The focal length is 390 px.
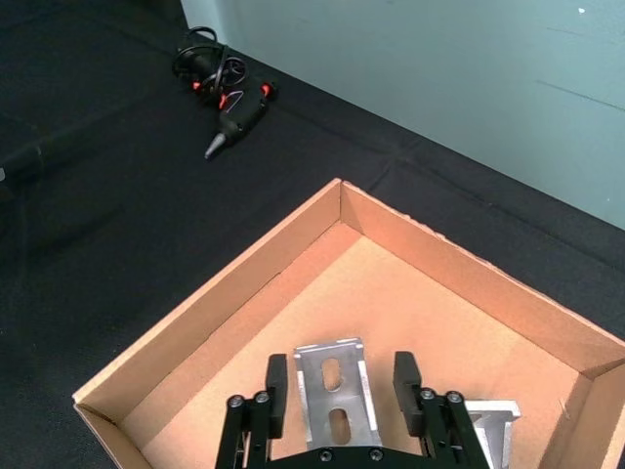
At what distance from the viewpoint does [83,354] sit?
0.235 metres

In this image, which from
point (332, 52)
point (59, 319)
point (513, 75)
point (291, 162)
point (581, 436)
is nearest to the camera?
point (581, 436)

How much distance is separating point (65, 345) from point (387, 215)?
221 mm

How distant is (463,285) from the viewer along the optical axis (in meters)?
0.247

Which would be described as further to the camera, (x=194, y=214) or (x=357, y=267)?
(x=194, y=214)

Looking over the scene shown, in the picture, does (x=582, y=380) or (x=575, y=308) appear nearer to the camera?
(x=582, y=380)

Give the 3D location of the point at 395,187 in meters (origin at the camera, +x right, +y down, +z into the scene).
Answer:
(0.070, -0.040, 0.323)

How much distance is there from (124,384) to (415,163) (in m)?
0.275

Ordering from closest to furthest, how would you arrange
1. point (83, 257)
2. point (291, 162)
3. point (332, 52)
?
point (83, 257) → point (291, 162) → point (332, 52)

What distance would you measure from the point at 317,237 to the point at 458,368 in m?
0.128

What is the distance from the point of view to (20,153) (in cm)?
35.6

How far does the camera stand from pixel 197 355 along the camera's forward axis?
23.2cm

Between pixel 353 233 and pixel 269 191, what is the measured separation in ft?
0.268

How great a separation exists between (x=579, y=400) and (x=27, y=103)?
54.8 centimetres

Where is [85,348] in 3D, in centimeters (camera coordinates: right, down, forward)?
(-14.1, 7.1, 23.8)

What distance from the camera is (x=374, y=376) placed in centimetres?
22.3

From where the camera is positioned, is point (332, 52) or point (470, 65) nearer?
point (470, 65)

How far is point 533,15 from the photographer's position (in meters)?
0.477

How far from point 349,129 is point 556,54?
0.323 m

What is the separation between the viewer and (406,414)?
0.465 ft

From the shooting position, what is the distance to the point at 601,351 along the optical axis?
0.677 ft

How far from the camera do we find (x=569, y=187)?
57.7 cm

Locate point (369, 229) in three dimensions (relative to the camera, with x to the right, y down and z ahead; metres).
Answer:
(0.042, -0.004, 0.279)
